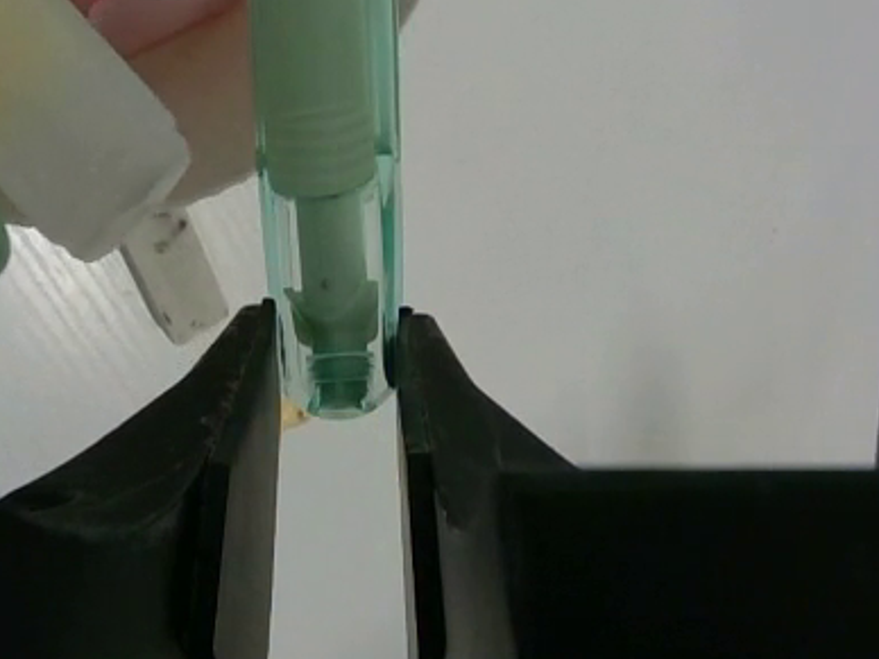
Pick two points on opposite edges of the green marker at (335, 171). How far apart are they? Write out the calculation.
Real size ≈ 2.3 cm
Edge pixels: (262, 175), (398, 169)
Size in pixels = √((398 - 262)² + (175 - 169)²) = 136 px
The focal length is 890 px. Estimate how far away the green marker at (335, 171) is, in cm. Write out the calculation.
Distance from the camera = focal length · real size / size in pixels = 890 · 2.3 / 136 = 15.1 cm
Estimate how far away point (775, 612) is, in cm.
3.0
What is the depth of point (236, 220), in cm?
28.5
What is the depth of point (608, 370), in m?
0.450
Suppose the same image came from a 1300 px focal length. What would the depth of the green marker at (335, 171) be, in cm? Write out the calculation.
Distance from the camera = focal length · real size / size in pixels = 1300 · 2.3 / 136 = 22.0 cm
